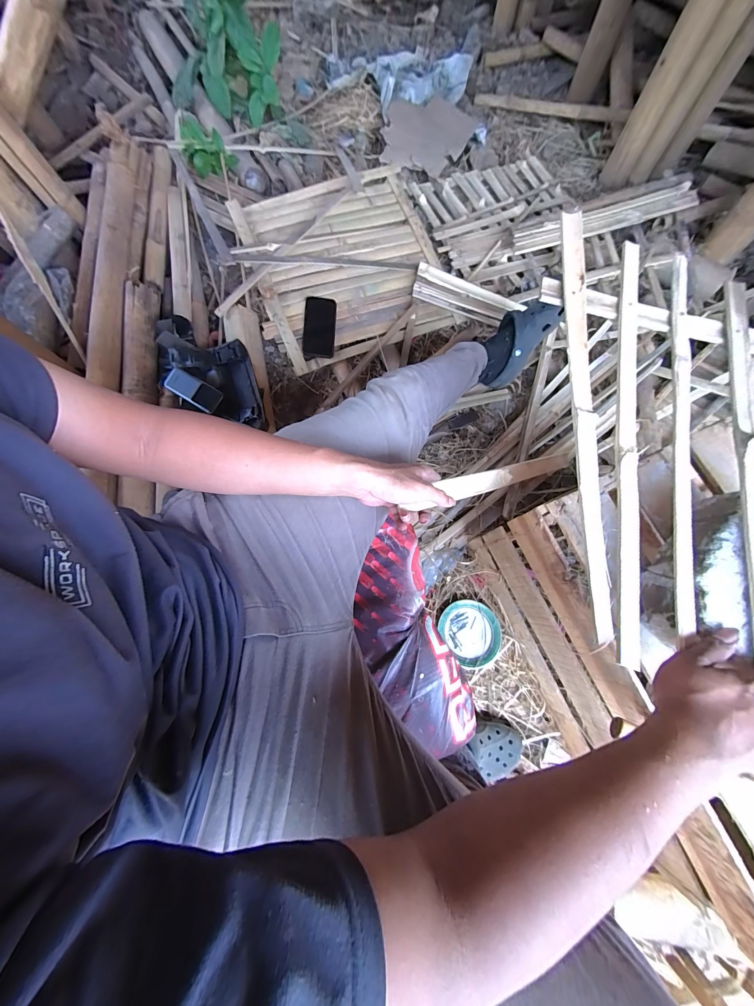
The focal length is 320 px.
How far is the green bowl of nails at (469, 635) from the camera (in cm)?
69.4
